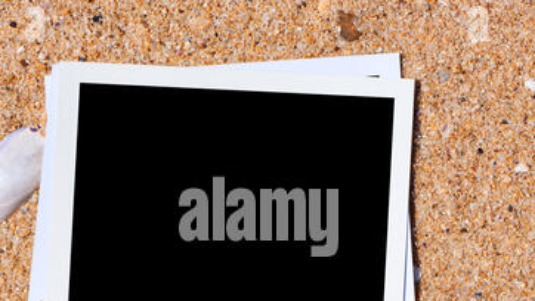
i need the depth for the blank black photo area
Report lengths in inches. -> 13.7 in
